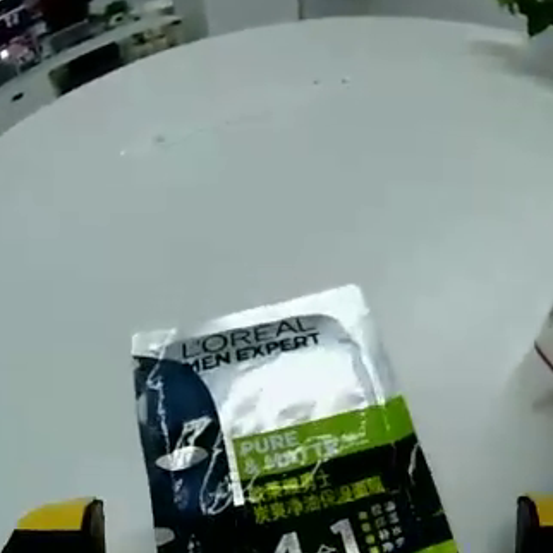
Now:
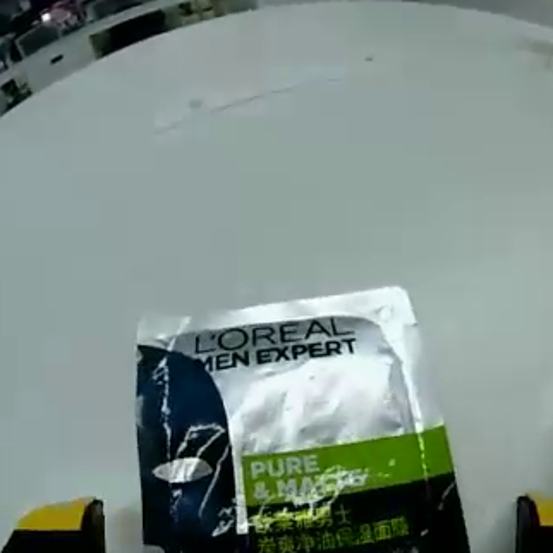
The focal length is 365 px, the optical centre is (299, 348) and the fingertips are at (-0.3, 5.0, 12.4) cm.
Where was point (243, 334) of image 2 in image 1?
[222, 338]
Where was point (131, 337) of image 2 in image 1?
[123, 349]
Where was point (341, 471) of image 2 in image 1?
[318, 442]
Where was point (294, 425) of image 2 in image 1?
[274, 408]
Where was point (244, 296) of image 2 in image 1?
[219, 305]
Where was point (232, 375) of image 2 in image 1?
[217, 373]
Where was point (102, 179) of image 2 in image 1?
[81, 212]
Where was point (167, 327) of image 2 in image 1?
[156, 338]
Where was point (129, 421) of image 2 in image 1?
[130, 423]
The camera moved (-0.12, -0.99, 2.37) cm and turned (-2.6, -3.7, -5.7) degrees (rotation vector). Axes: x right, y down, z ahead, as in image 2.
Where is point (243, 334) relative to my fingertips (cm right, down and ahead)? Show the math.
In image 1: (222, 338)
Lens distortion: small
Corrected for the turn = (222, 338) rotated by (2.6, 3.7, 5.7) degrees = (248, 315)
Shift in y = 315 - 334 = -19 px
Pixels from centre = 315 - 348 = -33 px
Depth = (focal length * move down - pixels from centre * move ahead) / shift = (365 * (-0.99) - (-33) * 2.37) / (-19) = (-361.35 - (-78.21)) / (-19) = -283.14 / (-19) = 14.9 cm
Right of the camera = (x - centre x) * depth / focal length = (243 - 299) * 14.9 / 365 = -2.3 cm
Down from the camera = (y - centre y) * depth / focal length = (334 - 348) * 14.9 / 365 = -0.6 cm
Offset = (right, down, depth) - fingertips = (-2.3, -0.6, 14.9) - (-0.3, 5.0, 12.4) = (-2.0, -5.6, 2.5) cm
Between the fingers? no
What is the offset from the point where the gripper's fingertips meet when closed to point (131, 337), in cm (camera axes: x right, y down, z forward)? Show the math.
In image 1: (123, 349)
Lens distortion: too large to triangulate
Estimated depth ≈ 15.6 cm
Right of the camera ≈ -7.8 cm
Down from the camera ≈ -0.5 cm
Offset = (right, down, depth) - fingertips = (-7.8, -0.5, 15.6) - (-0.3, 5.0, 12.4) = (-7.5, -5.5, 3.2) cm
Between the fingers? no
